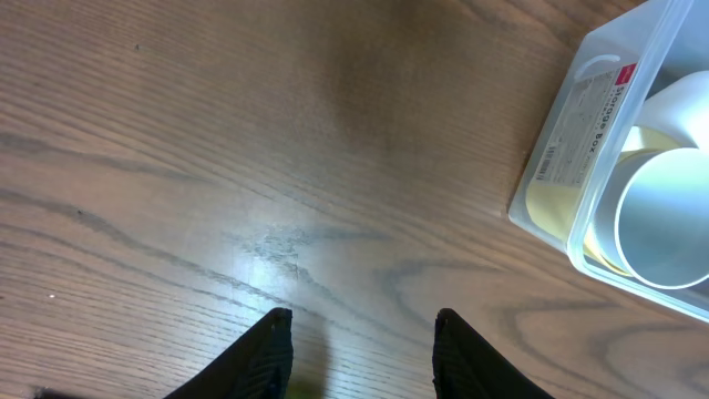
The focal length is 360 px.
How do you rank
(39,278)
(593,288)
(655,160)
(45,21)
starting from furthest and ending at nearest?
1. (593,288)
2. (39,278)
3. (45,21)
4. (655,160)

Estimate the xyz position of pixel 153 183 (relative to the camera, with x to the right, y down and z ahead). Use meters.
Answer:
(-0.152, -0.015, 0.269)

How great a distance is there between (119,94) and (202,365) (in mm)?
219

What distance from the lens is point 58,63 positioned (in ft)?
0.822

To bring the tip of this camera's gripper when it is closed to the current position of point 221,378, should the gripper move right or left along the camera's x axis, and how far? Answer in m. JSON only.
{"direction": "left", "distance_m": 0.022}

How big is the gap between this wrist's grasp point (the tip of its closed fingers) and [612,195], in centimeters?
17.4

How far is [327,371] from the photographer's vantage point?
30.5 centimetres

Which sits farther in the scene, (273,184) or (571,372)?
(571,372)

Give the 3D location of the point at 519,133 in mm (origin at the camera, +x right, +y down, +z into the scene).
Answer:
(131, -56, 289)

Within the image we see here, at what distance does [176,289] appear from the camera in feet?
0.927

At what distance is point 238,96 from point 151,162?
8.1 cm

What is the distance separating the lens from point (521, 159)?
0.293 metres

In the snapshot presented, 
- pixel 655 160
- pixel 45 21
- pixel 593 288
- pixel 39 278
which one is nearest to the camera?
pixel 655 160

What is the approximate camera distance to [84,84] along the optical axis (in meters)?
0.254

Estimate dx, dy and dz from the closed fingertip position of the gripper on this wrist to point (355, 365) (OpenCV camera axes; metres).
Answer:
(0.000, 0.104, 0.211)

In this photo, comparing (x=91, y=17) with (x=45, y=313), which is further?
(x=45, y=313)

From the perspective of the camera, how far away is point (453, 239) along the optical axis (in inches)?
11.71

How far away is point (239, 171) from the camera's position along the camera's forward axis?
27.3 centimetres

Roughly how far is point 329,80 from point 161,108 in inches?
4.91

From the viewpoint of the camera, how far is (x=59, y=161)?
26.0 cm

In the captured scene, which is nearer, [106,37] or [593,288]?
[106,37]

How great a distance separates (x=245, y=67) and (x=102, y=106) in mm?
106

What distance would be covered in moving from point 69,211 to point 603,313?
44.9 cm

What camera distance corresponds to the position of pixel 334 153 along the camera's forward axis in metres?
0.278

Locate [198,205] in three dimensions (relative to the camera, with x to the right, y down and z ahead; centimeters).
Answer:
(-12.0, 0.2, 27.4)

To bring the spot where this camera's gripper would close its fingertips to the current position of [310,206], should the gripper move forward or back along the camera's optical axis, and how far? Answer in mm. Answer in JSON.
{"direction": "forward", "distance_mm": 187}

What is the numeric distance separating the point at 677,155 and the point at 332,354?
0.269m
